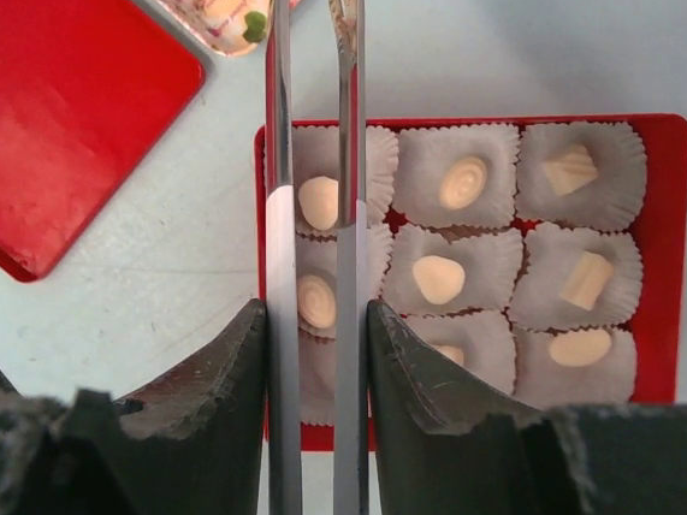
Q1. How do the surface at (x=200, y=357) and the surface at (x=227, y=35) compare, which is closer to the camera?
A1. The surface at (x=200, y=357).

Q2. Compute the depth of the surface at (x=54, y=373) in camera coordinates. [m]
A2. Around 0.374 m.

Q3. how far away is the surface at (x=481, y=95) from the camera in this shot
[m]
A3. Around 0.351 m.

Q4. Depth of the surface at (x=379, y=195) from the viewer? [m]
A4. Around 0.337 m.

